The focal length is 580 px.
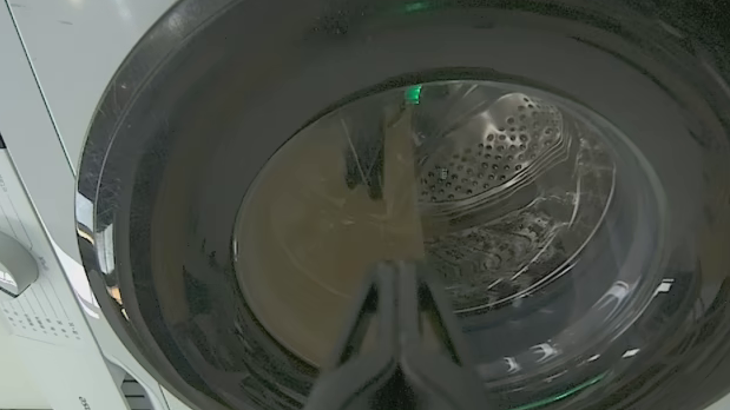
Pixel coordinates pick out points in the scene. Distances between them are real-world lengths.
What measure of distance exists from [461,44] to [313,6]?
0.073 meters

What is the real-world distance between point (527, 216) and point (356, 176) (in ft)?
0.452

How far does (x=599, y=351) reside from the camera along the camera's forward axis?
0.451 m

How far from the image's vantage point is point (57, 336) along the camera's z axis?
0.489 m

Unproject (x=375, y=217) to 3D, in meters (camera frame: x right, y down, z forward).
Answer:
(0.008, 0.009, 0.441)

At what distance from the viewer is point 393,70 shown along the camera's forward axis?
29.9 centimetres

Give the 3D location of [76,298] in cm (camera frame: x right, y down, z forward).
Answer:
(-22.8, 7.4, 46.2)

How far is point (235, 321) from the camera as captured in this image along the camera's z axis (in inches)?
17.06

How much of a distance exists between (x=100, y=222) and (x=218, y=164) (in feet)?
0.275

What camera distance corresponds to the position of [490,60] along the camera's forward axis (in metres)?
0.295

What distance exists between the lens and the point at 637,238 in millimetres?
394

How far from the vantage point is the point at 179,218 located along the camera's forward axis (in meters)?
0.361

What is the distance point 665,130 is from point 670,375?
0.732ft

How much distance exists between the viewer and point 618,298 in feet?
1.403

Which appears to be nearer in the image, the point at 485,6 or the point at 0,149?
the point at 485,6

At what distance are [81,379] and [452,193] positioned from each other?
14.41 inches

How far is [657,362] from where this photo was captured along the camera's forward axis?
1.417ft

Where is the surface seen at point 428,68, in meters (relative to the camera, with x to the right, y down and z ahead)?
(0.032, -0.069, 0.298)

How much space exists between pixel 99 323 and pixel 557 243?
371 mm

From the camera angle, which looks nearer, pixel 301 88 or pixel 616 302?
pixel 301 88
